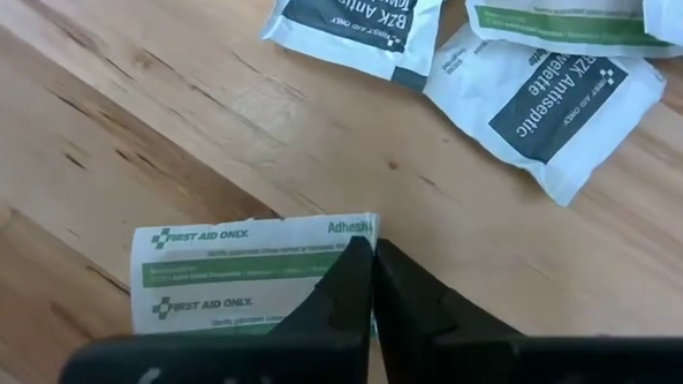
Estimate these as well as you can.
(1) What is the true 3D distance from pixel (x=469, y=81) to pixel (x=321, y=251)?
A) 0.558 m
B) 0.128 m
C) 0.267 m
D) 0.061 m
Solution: D) 0.061 m
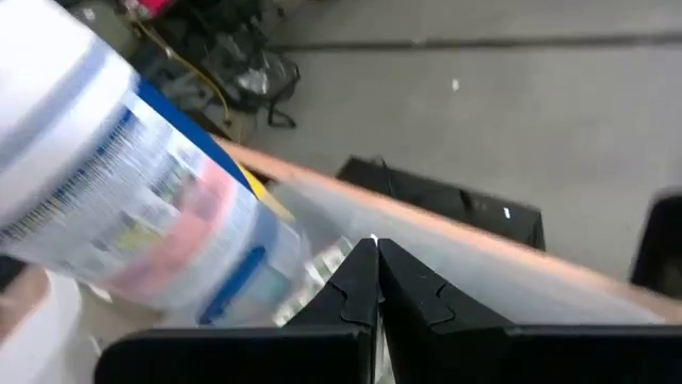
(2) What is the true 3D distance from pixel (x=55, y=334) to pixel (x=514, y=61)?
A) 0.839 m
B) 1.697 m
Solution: B) 1.697 m
